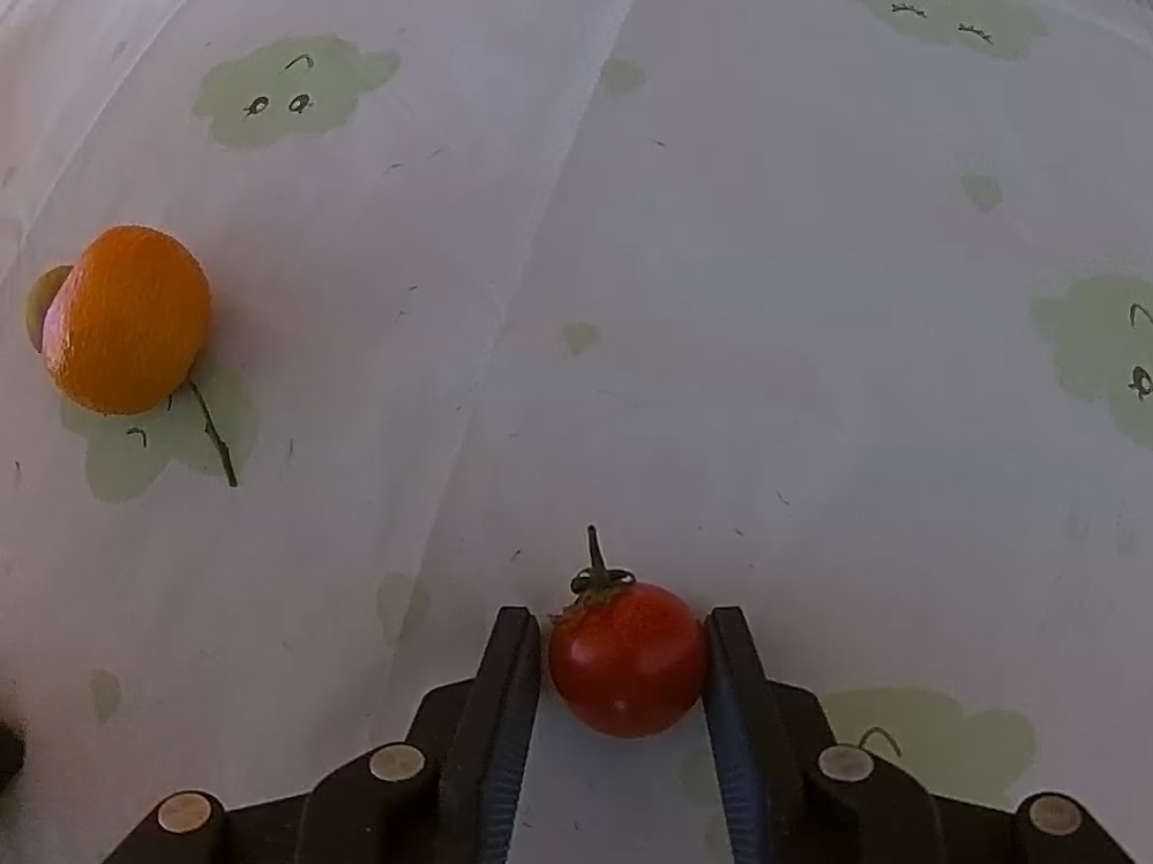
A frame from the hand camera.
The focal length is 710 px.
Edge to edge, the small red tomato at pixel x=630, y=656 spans 0.025 metres.
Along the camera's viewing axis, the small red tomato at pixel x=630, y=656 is 0.101 metres out.
